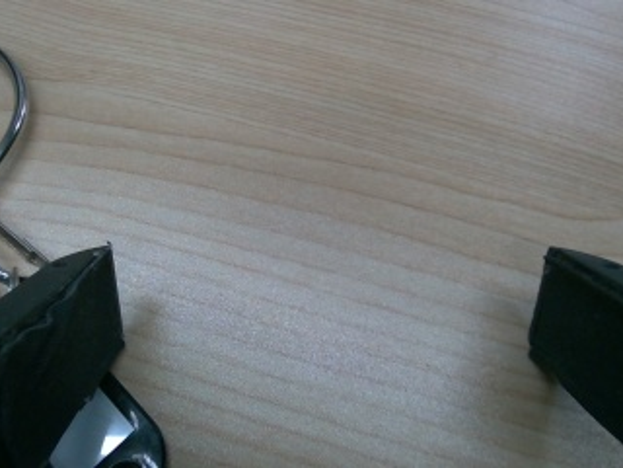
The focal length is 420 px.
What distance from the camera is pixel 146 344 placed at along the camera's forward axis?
0.309 feet

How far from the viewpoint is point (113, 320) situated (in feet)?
0.259

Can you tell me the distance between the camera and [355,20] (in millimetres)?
147

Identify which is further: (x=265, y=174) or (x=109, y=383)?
(x=265, y=174)

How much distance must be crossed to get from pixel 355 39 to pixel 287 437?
122 mm

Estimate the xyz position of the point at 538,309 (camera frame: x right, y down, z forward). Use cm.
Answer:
(4.4, 1.4, 8.4)

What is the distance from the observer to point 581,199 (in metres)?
0.118

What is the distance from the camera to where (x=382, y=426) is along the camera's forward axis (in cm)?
9.0

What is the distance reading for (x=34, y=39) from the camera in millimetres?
135

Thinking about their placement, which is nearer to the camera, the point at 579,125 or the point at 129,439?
the point at 129,439

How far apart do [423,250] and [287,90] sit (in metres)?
0.064

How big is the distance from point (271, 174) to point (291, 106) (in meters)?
0.025

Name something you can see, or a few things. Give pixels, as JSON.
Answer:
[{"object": "key ring", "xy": [0, 92]}]

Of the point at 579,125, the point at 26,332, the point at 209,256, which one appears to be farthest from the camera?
the point at 579,125

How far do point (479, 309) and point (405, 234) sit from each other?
0.082 feet

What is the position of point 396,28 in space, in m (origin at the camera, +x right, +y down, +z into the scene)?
(0.029, -0.070, 0.146)

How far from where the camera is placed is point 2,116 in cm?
12.1

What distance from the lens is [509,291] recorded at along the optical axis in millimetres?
105
